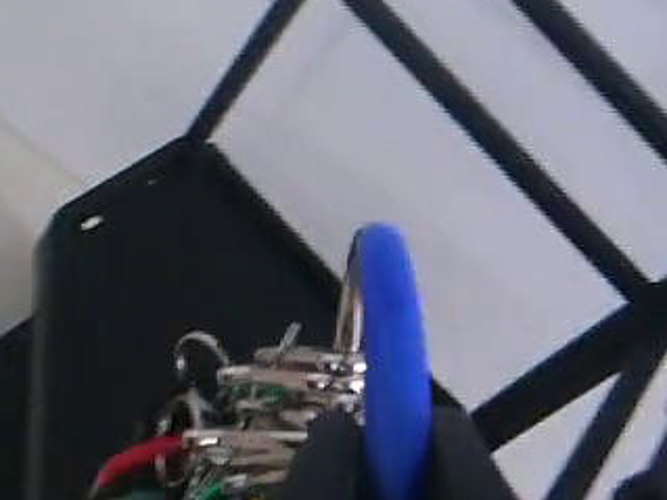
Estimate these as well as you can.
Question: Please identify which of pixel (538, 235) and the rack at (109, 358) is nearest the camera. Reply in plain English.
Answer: Of the rack at (109, 358) and pixel (538, 235), the one nearer the lens is the rack at (109, 358).

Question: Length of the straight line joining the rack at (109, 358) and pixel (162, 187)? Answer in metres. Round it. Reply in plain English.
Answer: The straight-line distance between the rack at (109, 358) and pixel (162, 187) is 0.10 m.

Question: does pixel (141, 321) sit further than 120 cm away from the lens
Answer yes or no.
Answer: No.

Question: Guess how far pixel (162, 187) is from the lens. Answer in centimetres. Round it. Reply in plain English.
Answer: Seen from the camera, pixel (162, 187) lies at a depth of 53 cm.

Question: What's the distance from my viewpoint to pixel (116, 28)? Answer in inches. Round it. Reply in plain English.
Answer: The z-distance from the camera to pixel (116, 28) is 25 in.

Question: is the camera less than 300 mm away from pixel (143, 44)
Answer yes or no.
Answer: No.

